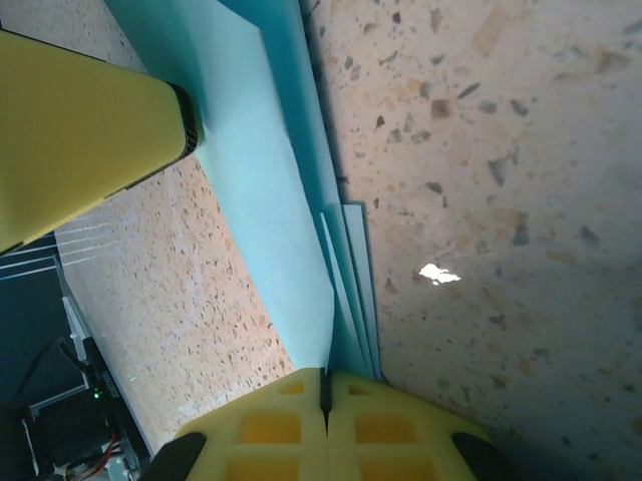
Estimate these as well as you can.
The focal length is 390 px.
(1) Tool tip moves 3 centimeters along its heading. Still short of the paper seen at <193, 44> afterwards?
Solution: Yes.
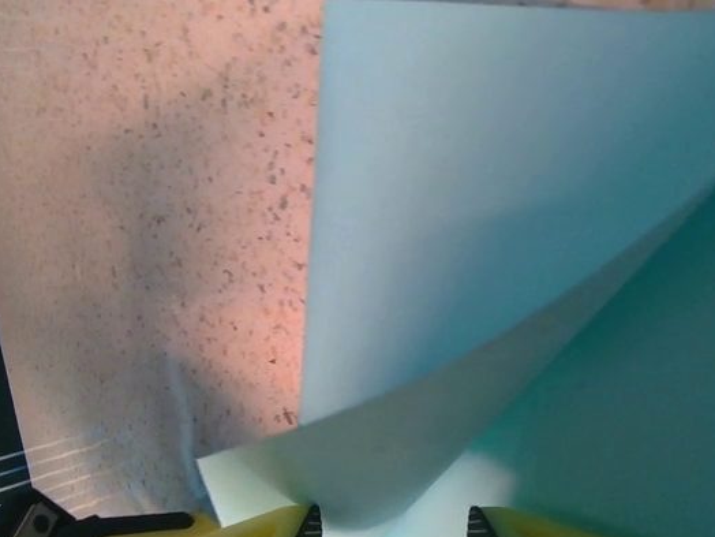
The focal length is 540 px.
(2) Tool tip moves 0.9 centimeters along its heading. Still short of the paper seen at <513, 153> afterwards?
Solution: Yes.
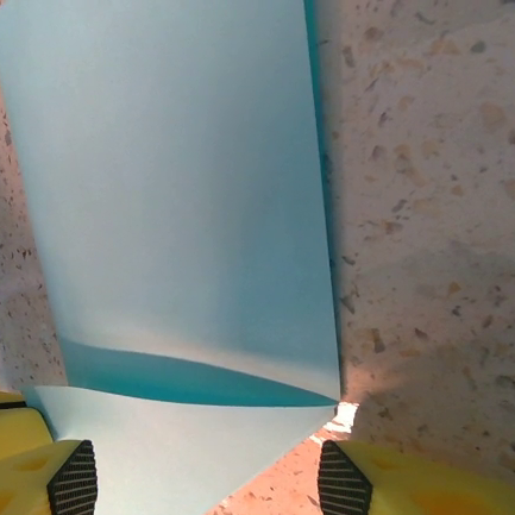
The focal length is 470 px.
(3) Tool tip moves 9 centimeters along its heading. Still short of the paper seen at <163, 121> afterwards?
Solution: No.
